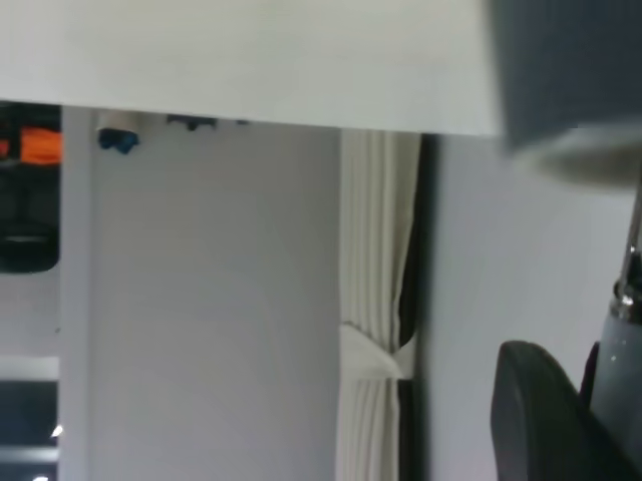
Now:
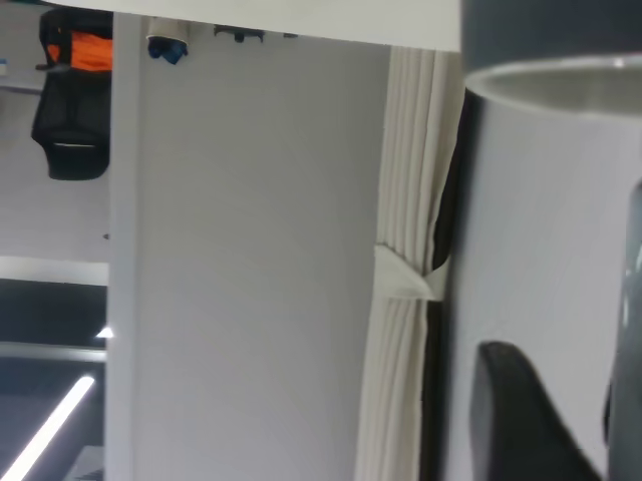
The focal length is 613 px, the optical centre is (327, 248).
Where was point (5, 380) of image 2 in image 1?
out of view
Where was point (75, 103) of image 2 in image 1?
[25, 197]
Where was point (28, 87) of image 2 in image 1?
out of view
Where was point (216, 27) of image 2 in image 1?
[168, 117]
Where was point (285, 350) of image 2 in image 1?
[251, 443]
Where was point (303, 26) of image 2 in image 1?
[255, 114]
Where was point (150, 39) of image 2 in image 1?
[101, 131]
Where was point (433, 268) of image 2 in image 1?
[401, 344]
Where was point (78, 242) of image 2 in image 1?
[29, 338]
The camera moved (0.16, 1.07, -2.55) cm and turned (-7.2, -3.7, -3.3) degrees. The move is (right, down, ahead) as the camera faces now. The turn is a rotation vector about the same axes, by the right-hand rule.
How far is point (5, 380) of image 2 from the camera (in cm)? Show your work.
Match in image 1: out of view, so can't triangulate
Depth by eye ≈ 544.5 cm
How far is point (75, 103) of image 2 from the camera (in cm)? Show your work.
Match in image 1: (25, 197)
Lens distortion: small
Without the rotation = (25, 197) rotated by (7.2, 3.7, 3.3) degrees = (73, 105)
Disparity in x = 73 - 75 = -2 px, too small to triangulate
Depth by eye ≈ 310.3 cm
